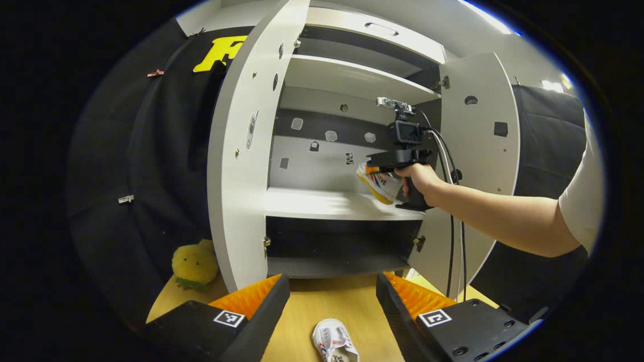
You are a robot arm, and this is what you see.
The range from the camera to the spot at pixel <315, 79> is 497 mm.
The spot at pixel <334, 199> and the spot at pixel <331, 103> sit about 402 mm from each other.
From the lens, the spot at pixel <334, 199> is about 545 mm away.
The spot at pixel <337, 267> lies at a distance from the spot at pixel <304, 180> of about 359 mm.
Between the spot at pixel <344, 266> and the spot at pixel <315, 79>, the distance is 654 mm.
